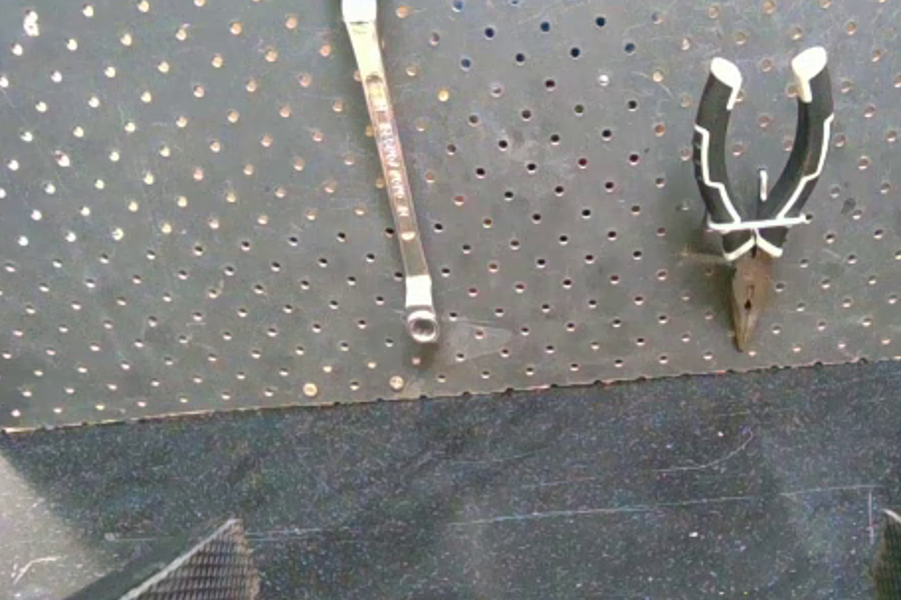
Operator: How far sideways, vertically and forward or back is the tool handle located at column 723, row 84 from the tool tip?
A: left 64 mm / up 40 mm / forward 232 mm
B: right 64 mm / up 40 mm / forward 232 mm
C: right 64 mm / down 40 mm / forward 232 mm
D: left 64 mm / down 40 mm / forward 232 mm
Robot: B: right 64 mm / up 40 mm / forward 232 mm
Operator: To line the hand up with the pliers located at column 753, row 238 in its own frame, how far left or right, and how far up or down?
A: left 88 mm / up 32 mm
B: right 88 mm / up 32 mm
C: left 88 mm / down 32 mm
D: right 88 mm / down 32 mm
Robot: D: right 88 mm / down 32 mm
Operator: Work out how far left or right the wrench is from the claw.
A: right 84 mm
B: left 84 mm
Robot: B: left 84 mm
